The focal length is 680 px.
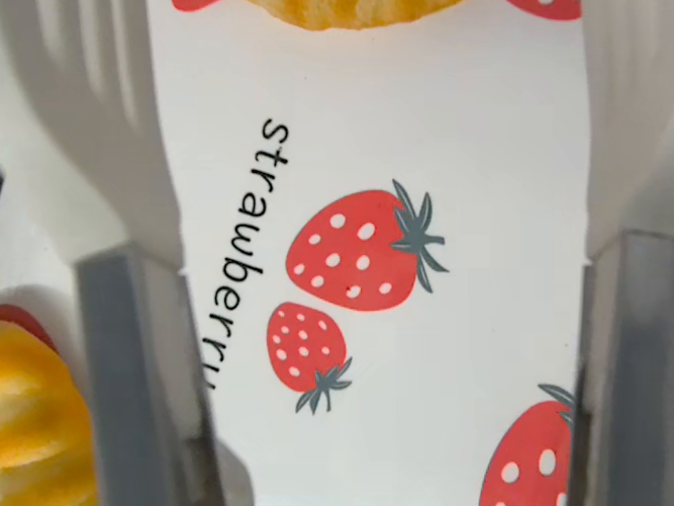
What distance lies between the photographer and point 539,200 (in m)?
0.263

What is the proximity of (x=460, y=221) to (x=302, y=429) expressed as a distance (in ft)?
0.337

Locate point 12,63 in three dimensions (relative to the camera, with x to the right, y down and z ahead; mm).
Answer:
(-30, -17, 68)

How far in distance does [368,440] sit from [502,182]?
0.112m

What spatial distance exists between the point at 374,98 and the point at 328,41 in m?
0.029

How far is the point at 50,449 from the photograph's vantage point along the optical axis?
27.9 centimetres

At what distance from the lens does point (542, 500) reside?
0.885 ft

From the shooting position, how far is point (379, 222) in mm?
276

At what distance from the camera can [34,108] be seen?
0.069m

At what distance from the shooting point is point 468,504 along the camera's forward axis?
0.910ft

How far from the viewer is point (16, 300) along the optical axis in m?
0.306

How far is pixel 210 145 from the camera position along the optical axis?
287 millimetres

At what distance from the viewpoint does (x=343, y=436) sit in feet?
0.937

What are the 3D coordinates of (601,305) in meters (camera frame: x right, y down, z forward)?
(0.028, 0.005, 0.069)

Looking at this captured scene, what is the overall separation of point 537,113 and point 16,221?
218 millimetres

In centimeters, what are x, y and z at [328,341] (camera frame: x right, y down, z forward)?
(-0.2, 3.3, 28.4)
